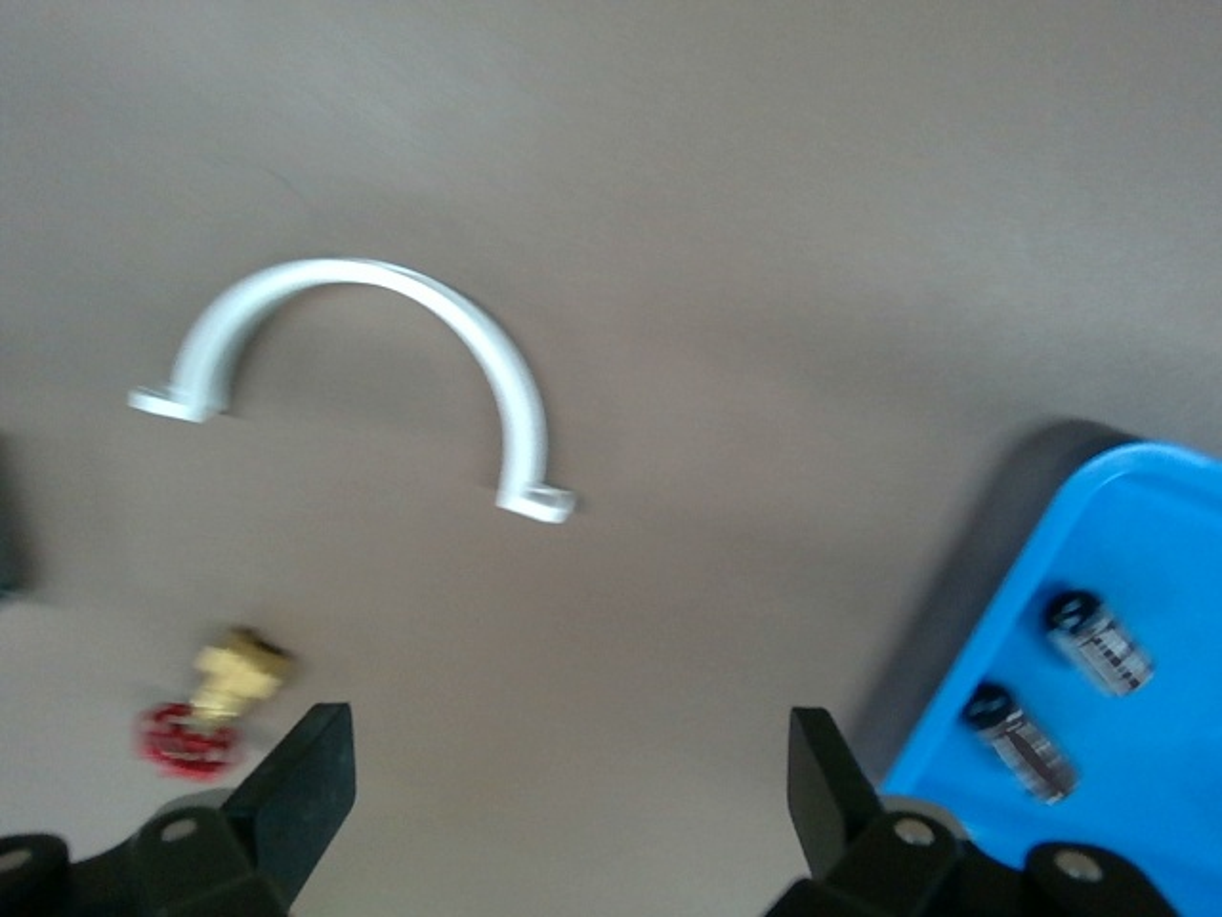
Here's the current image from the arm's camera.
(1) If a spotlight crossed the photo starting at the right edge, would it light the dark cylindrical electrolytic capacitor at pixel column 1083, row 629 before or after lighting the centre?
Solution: Before.
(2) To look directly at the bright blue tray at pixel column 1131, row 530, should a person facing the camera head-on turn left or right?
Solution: Left.
